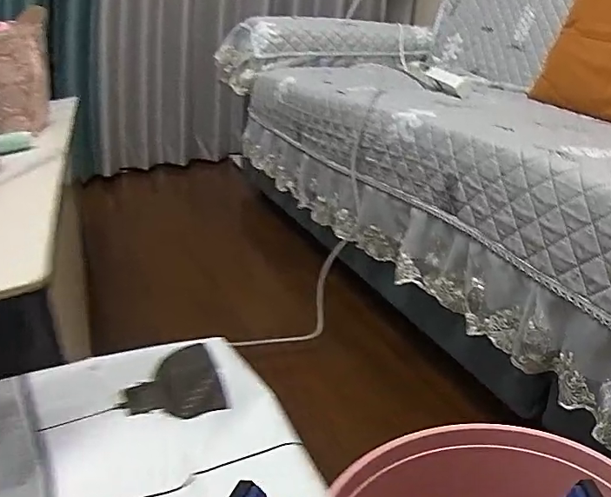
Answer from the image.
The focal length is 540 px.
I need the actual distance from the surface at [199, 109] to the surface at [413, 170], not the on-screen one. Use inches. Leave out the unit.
59.9
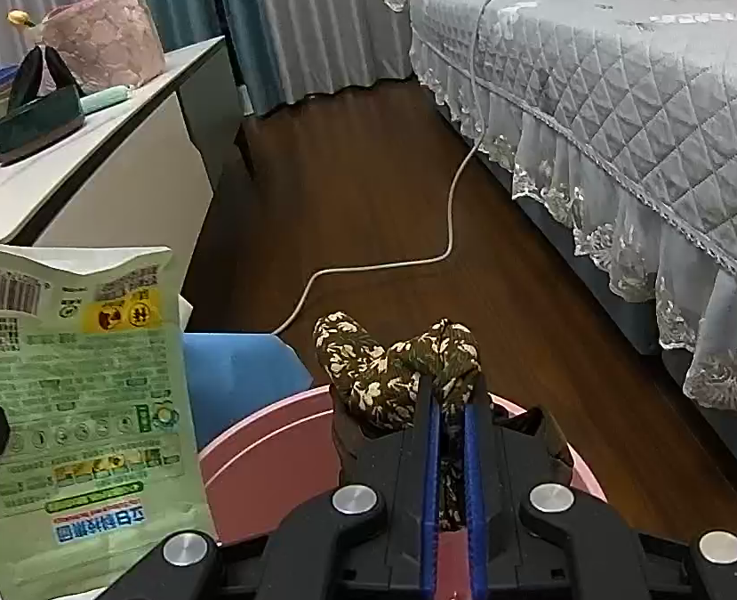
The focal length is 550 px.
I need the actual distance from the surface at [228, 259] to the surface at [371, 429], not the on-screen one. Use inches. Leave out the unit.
41.5
